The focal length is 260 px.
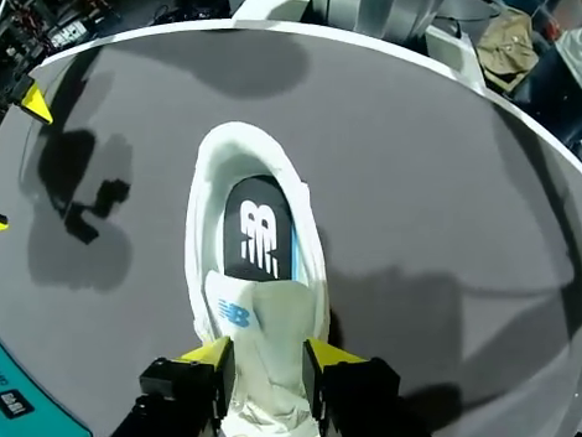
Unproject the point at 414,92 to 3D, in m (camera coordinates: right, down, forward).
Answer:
(0.162, -0.170, 0.290)

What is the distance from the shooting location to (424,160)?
0.26 metres

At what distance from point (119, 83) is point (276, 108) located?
264 mm

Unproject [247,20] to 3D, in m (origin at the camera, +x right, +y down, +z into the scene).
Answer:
(-0.068, -0.333, 0.340)

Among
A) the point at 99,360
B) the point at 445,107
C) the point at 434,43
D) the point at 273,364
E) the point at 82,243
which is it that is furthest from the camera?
the point at 434,43

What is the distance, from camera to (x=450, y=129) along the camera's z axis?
0.907 ft

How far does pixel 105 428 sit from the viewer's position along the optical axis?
180 mm

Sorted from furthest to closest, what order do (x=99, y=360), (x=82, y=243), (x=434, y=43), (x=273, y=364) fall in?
(x=434, y=43) > (x=82, y=243) > (x=99, y=360) > (x=273, y=364)

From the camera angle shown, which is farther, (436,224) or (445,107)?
(445,107)

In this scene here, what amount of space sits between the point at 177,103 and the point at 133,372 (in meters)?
0.32

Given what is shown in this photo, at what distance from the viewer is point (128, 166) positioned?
10.39 inches

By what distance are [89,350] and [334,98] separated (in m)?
0.41

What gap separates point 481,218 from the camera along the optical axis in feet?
0.81

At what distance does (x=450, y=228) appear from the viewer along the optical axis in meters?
0.24

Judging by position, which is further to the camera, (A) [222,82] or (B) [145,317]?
(A) [222,82]

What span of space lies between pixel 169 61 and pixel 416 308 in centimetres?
45.0

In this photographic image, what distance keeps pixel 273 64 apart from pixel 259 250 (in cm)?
24.6

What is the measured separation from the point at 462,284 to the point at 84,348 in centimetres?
43.5

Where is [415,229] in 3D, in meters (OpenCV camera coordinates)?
(0.125, 0.009, 0.244)

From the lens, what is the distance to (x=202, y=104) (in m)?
0.28

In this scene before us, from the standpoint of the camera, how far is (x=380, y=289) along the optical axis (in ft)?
0.75

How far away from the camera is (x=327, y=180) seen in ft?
0.84
